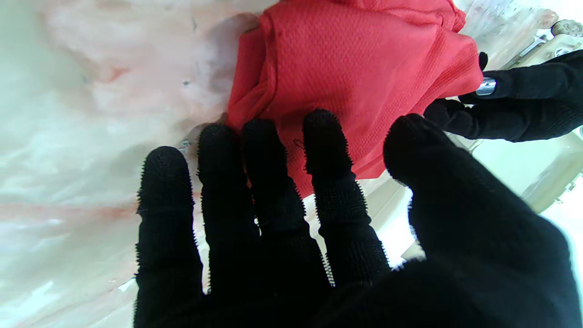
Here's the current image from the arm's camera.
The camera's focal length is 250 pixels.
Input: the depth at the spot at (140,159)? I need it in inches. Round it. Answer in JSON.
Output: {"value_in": 5}
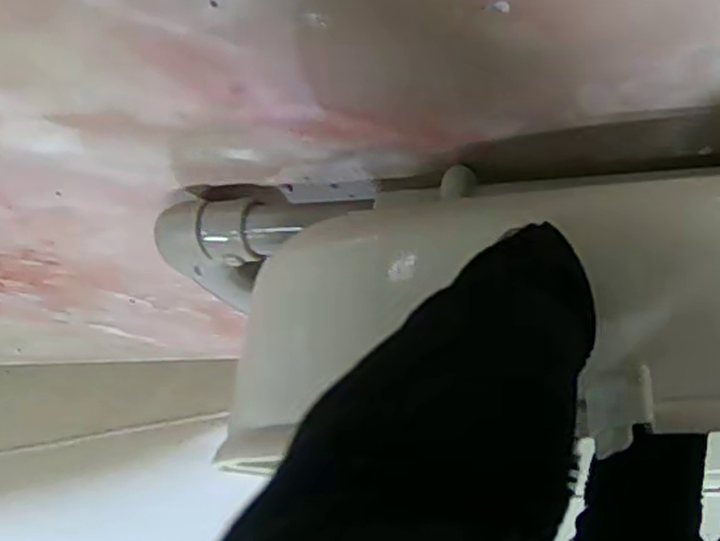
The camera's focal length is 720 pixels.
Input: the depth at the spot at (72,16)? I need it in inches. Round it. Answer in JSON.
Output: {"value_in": 5}
